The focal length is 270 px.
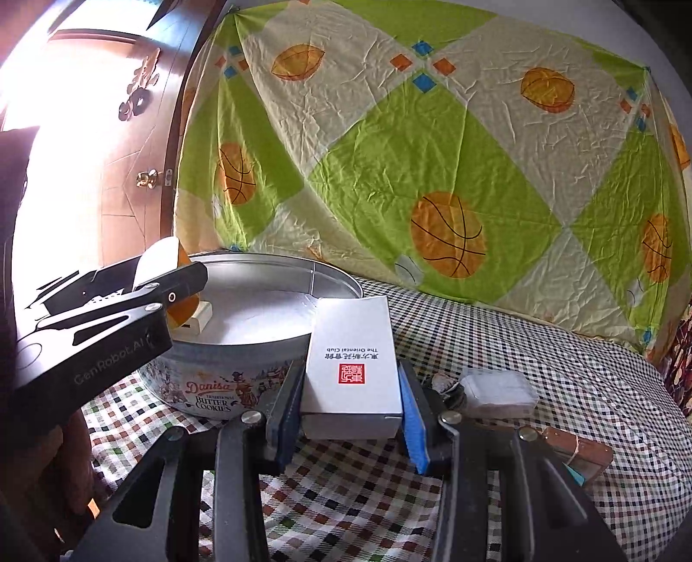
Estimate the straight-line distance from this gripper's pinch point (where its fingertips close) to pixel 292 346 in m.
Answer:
0.054

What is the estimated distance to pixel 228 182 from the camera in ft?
1.863

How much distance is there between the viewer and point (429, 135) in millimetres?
416

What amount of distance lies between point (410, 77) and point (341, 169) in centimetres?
25.3

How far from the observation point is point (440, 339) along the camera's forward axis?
1.152ft

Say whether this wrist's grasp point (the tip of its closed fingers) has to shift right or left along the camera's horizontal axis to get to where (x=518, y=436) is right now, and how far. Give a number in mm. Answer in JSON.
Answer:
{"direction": "right", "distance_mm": 49}

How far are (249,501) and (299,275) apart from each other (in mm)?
360

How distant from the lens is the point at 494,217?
42.4cm

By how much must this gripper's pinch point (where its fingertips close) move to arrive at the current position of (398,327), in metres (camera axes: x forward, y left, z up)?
(0.241, -0.068, -0.005)

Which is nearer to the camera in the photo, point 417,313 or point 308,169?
point 417,313

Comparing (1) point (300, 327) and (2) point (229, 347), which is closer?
(2) point (229, 347)

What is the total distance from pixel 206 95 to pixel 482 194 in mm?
767

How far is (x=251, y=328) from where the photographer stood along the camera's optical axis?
0.291 m

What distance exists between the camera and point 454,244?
46.7cm

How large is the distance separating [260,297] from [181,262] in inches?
9.36

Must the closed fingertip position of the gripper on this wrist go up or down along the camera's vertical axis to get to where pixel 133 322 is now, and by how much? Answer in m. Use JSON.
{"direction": "up", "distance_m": 0.028}

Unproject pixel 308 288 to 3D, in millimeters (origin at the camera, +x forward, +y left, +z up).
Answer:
(391, 61, 14)

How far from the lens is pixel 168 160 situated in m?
0.594

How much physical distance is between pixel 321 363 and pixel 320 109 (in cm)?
55.4

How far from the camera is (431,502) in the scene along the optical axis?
0.407 feet

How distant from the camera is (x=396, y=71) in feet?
1.271

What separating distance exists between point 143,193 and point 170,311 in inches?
34.37

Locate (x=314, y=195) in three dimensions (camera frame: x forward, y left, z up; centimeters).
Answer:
(54.4, 7.5, 22.3)

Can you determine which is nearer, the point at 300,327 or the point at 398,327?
the point at 300,327

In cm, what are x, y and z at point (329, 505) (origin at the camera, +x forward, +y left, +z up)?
(12.0, 1.2, -12.0)

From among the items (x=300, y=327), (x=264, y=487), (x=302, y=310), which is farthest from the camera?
(x=302, y=310)

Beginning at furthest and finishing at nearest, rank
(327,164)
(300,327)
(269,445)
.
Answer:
1. (327,164)
2. (300,327)
3. (269,445)
